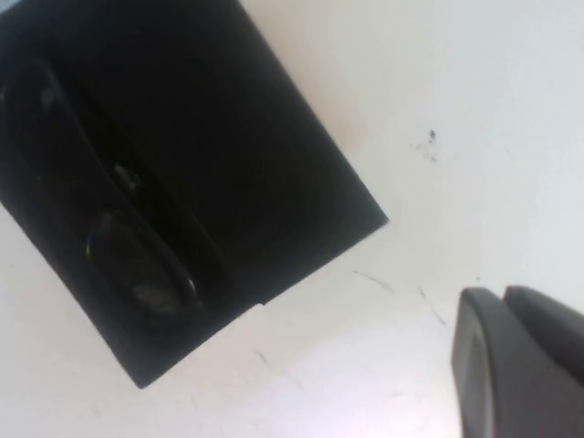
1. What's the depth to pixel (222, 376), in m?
0.319m
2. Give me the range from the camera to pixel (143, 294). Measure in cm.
24.5cm
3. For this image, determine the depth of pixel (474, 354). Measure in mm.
108mm
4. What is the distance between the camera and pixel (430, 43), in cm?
32.7cm
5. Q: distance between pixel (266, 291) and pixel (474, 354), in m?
0.146m
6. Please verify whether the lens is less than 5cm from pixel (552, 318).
No
